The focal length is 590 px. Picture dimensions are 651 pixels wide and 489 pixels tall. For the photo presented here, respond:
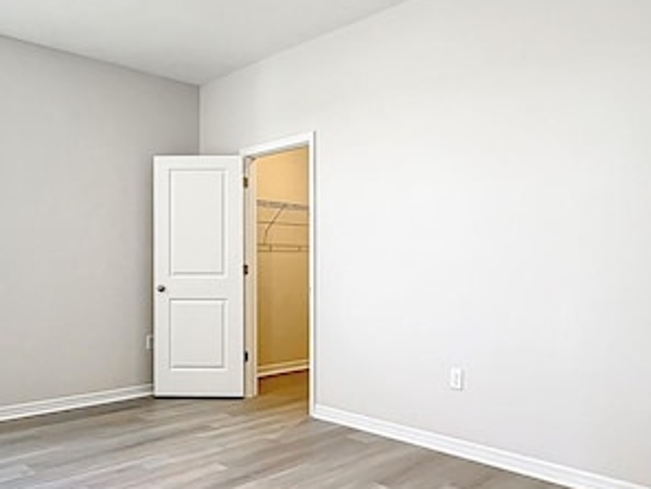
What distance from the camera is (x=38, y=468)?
306 centimetres

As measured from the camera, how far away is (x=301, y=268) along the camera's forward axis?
20.1ft

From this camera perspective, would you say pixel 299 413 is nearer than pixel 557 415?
No

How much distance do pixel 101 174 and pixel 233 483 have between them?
9.17 feet

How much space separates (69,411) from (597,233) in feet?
12.2

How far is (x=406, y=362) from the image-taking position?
3.68m

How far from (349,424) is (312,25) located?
8.90 ft

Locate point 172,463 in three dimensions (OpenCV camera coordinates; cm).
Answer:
(-85, 121, 316)

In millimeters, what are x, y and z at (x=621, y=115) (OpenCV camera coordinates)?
(1353, -586, 2836)

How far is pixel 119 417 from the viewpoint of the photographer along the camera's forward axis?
4.10m

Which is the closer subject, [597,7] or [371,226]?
[597,7]

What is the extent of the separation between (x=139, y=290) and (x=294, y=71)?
7.11ft

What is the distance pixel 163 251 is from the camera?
4859 millimetres

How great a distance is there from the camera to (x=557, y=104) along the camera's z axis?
305 cm

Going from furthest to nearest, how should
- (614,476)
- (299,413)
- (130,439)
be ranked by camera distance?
(299,413) > (130,439) > (614,476)

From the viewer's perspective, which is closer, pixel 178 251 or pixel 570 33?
pixel 570 33

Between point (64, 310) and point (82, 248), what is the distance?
0.49 meters

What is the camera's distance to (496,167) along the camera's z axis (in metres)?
3.28

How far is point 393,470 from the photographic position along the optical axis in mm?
3118

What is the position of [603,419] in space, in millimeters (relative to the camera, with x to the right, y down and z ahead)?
(1303, 836, 2832)

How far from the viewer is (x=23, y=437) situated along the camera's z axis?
3607mm

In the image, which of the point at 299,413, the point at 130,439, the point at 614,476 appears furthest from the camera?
the point at 299,413

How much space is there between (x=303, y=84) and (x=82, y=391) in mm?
2873
